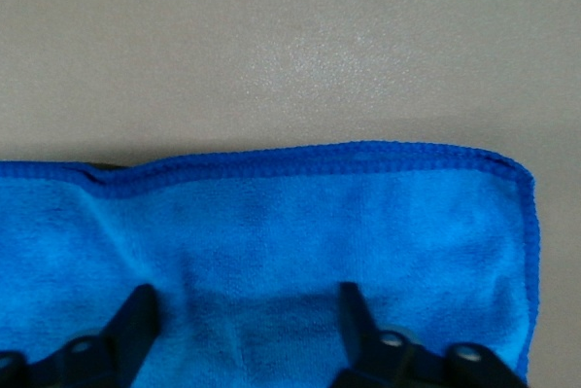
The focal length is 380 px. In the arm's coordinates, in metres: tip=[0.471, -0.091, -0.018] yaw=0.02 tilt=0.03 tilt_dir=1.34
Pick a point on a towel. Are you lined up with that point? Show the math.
Towel: pixel (245, 240)
Going straight down, the gripper lands at: (247, 297)
Error right in the picture ≈ 0.001 m
Error up in the picture ≈ 0.031 m
Picture right, in the arm's axes = (cos(yaw), sin(yaw)) = (cos(0.02), sin(0.02)) = (1.000, 0.020)
Picture up, in the arm's axes = (-sin(yaw), cos(yaw)) = (-0.020, 1.000)
Move = error right * picture right + error up * picture up = 0.001 * (1.000, 0.020) + 0.031 * (-0.020, 1.000) = (0.000, 0.031) m
Goal = tip + move = (0.471, -0.091) + (0.000, 0.031) = (0.471, -0.060) m
Distance to move = sqrt(0.000^2 + 0.031^2) = 0.031 m
Lined up (within 0.02 m)? 0.031 >= 0.02, so no
